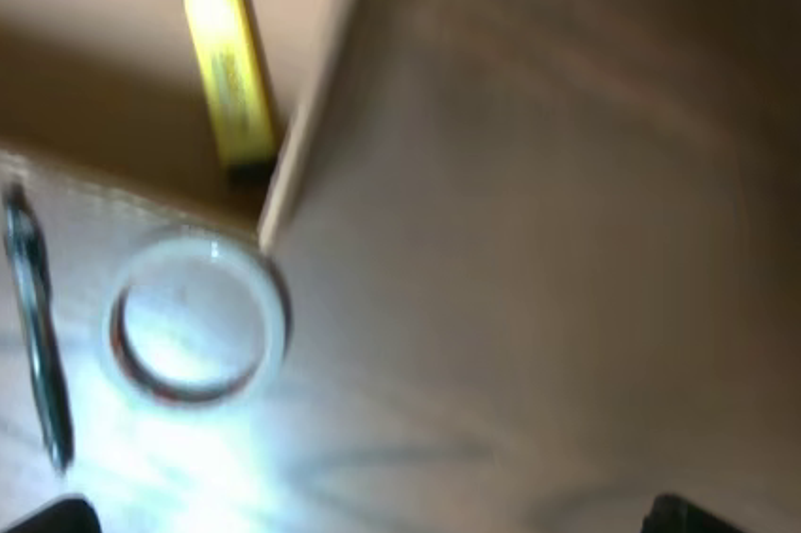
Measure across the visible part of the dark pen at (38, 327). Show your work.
Actual size: about 14.7 cm
Opposite edges: (14, 182), (63, 471)
Apparent size = sqrt((63 - 14)^2 + (471 - 182)^2) = 293 px
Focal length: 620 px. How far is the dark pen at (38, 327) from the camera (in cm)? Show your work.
Depth = focal length * actual size / apparent size = 620 * 14.7 / 293 = 31.1 cm
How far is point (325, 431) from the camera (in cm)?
32.4
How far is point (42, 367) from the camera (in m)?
0.31
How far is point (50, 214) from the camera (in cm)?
29.2
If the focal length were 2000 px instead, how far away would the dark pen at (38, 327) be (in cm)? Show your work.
Depth = focal length * actual size / apparent size = 2000 * 14.7 / 293 = 100.3 cm
